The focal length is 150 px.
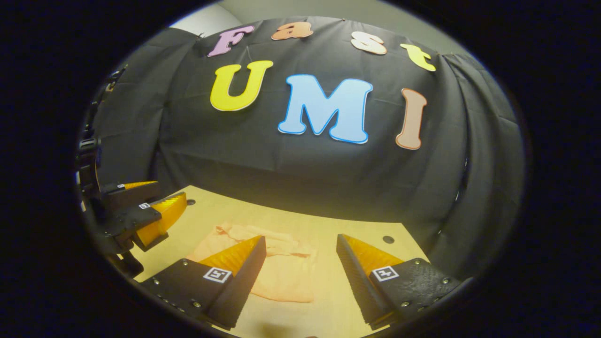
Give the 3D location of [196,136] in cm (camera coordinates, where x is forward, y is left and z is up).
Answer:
(62.4, 54.6, 21.6)

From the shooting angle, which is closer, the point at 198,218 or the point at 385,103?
the point at 198,218

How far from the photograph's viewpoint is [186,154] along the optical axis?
0.649 meters

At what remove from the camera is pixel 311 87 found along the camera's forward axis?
514mm

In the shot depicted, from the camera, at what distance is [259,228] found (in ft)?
1.470

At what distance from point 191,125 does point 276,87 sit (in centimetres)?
50.9

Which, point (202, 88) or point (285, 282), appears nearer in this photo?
point (285, 282)

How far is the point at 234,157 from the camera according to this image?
0.617m

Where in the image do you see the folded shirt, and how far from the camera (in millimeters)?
(286,270), 292 millimeters

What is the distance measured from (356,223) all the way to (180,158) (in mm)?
995

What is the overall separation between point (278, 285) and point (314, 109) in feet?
2.120

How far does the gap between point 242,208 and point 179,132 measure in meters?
0.647

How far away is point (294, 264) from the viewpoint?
0.317 m

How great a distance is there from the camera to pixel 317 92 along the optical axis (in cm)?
51.6

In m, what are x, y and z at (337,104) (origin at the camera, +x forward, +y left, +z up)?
(0.517, -0.142, 0.299)

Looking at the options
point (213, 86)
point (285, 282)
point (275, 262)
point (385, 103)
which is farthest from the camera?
point (213, 86)

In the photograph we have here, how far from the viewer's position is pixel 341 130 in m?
0.540

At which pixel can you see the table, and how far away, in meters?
[357, 230], 0.513 meters

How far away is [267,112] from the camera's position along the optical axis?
1.846ft
